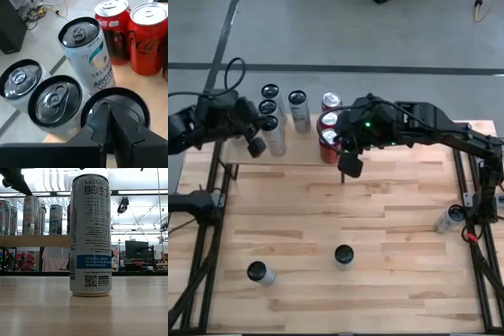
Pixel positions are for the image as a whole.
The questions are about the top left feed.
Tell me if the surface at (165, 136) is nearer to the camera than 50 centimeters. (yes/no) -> yes
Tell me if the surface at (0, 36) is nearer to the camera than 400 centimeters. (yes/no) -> yes
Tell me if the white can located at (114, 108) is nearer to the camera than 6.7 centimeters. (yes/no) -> no
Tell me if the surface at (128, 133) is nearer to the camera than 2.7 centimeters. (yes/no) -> no
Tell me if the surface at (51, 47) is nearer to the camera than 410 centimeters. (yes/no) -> yes
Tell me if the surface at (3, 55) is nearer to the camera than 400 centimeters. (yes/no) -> yes
